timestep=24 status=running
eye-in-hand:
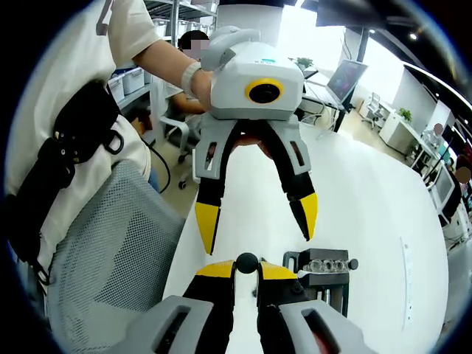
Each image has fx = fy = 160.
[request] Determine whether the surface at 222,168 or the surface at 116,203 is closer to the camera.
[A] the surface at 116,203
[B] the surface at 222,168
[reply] B
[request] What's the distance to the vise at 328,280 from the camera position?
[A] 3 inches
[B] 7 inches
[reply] B
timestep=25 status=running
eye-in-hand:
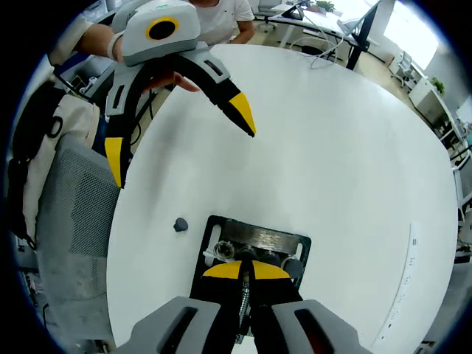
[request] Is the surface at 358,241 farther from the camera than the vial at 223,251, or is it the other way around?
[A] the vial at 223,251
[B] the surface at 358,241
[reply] B
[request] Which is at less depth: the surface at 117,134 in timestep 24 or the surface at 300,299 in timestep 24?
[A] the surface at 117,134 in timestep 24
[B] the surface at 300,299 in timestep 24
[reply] B
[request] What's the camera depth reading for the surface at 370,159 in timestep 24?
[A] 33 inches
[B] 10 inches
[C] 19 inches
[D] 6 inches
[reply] C
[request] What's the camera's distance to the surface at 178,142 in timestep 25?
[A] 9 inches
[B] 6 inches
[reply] A
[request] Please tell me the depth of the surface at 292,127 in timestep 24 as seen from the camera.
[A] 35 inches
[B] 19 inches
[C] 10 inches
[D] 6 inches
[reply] D
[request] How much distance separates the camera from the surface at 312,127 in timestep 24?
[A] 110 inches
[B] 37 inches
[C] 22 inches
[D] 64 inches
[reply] C
